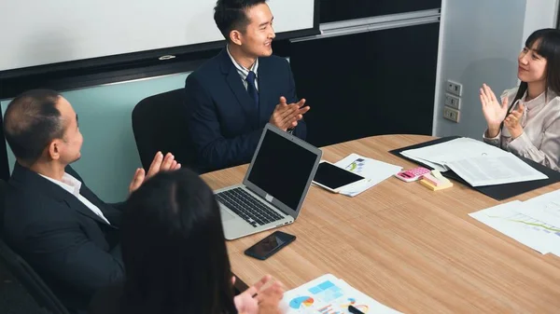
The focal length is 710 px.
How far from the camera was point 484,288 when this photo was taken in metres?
1.78

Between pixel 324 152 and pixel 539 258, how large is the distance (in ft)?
3.16

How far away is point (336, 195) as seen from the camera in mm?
2297

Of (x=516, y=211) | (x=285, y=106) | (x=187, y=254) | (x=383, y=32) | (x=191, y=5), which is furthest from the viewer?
(x=383, y=32)

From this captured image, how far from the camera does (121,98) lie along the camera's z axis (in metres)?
3.25

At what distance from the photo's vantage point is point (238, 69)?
9.10ft

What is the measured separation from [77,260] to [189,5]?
70.5 inches

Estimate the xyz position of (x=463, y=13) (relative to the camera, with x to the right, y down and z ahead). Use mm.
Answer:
(1017, -797, 3922)

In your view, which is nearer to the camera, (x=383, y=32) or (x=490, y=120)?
(x=490, y=120)

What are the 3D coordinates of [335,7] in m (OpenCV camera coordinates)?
(0.29, -0.78, 3.67)

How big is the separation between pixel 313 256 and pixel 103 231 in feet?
2.01

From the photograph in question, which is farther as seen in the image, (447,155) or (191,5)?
(191,5)

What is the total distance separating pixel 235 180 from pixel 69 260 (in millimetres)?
796

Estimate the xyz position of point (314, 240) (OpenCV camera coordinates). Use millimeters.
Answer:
(97, 238, 2008)

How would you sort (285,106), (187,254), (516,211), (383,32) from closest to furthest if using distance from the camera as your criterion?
(187,254)
(516,211)
(285,106)
(383,32)

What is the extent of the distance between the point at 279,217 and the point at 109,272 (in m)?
0.56

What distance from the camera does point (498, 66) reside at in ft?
12.4

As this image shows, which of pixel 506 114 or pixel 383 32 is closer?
pixel 506 114

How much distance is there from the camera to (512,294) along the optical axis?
1.75m

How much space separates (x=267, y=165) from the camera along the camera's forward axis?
2246 mm

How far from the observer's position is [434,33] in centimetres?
405

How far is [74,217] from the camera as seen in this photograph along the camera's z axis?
5.97 feet

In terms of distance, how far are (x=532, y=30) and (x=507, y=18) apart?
141 mm
